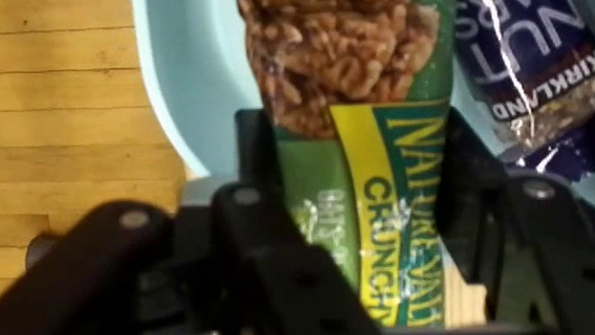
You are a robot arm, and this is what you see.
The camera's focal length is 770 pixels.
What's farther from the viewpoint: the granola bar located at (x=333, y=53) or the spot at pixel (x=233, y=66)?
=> spot at pixel (x=233, y=66)
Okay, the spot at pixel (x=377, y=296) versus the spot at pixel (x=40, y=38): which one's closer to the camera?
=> spot at pixel (x=377, y=296)
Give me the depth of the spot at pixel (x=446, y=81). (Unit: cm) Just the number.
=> 15.0
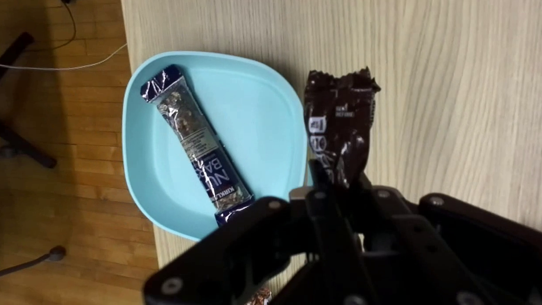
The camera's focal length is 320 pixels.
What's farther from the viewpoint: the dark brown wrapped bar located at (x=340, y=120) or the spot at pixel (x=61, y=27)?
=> spot at pixel (x=61, y=27)
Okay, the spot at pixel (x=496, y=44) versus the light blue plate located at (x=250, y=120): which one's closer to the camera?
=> spot at pixel (x=496, y=44)
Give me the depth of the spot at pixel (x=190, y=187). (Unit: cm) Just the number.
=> 35.5
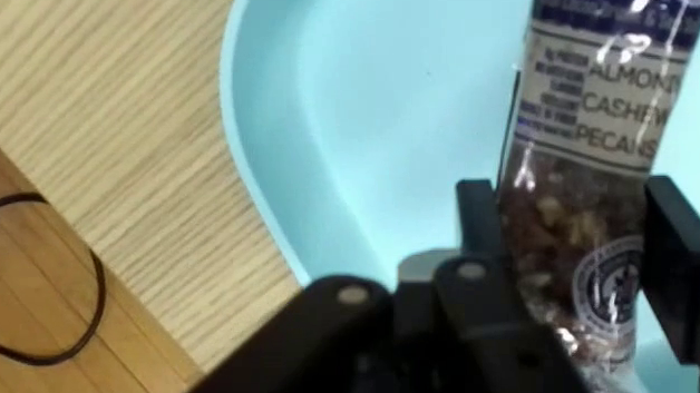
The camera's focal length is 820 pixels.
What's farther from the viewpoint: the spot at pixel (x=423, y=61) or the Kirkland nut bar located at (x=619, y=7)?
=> spot at pixel (x=423, y=61)
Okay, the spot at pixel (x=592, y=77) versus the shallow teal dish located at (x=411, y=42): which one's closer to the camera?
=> spot at pixel (x=592, y=77)
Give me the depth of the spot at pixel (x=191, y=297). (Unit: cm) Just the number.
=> 29.5
